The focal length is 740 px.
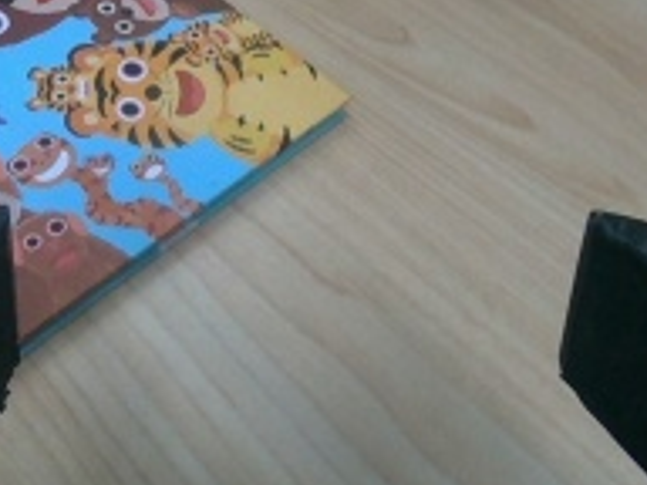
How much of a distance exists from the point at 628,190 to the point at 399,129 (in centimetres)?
7.2

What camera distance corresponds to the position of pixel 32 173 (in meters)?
0.181

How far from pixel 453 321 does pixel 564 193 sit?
62 millimetres

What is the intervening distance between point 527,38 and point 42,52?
0.168 metres

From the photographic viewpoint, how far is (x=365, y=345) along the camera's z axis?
0.189m

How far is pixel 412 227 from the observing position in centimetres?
21.2

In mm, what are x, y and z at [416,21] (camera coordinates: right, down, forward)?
(32, -78, 262)

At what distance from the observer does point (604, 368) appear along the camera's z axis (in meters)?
0.098

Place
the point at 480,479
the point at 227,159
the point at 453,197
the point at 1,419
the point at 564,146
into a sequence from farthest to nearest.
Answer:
the point at 564,146
the point at 453,197
the point at 227,159
the point at 480,479
the point at 1,419

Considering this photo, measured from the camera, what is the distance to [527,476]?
7.12 inches

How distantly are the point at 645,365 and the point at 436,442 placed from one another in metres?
0.096

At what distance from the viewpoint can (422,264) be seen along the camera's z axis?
20.6 cm

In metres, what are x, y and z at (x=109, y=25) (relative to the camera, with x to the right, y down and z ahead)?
(-0.066, -0.067, 0.216)

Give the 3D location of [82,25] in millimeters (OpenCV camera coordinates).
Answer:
(-73, -66, 213)

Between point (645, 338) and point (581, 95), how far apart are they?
0.186m

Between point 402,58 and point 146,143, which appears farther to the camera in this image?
point 402,58

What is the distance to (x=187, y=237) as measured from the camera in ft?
0.635

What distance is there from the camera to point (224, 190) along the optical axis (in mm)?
193

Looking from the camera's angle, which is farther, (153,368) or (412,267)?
(412,267)

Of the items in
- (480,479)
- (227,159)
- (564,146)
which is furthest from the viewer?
(564,146)

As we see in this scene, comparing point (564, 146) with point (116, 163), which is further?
point (564, 146)

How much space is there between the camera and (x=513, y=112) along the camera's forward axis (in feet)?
0.812
